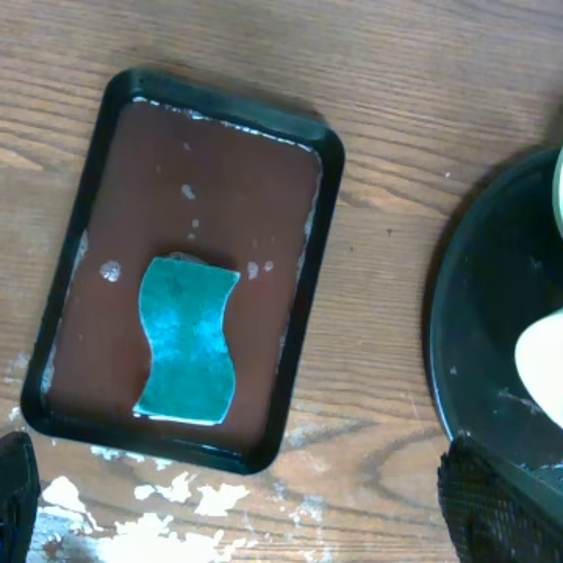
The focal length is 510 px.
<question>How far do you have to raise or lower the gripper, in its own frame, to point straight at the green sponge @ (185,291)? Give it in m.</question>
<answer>down: 0.101 m</answer>
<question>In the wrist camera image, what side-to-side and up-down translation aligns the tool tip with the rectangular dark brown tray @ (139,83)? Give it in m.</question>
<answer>left: 0.078 m; up: 0.038 m</answer>
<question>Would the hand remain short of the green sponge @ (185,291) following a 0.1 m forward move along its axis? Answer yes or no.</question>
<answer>yes</answer>
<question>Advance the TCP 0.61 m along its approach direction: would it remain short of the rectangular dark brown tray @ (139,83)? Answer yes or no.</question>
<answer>no</answer>
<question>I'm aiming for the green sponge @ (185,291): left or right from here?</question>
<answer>left</answer>
